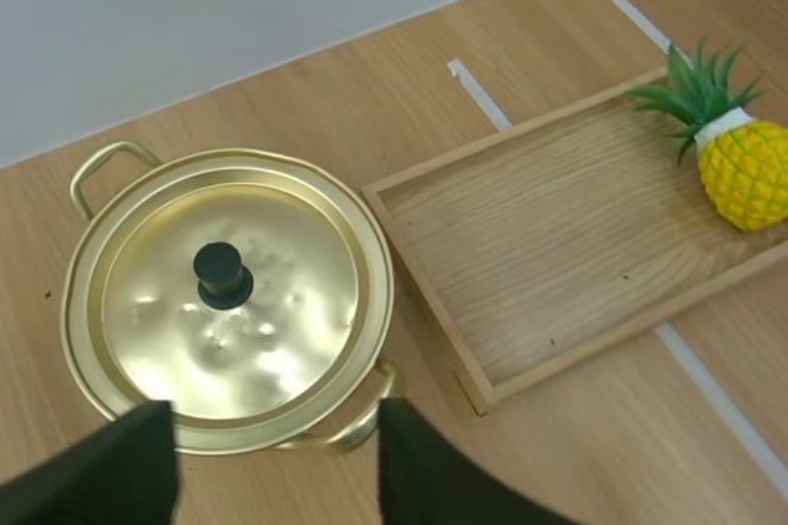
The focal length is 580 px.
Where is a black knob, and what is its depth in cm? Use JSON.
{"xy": [225, 285], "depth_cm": 26.9}
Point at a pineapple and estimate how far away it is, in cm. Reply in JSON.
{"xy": [748, 157], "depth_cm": 34.4}
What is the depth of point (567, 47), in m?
0.464
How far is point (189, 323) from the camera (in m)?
0.286
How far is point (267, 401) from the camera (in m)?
0.273
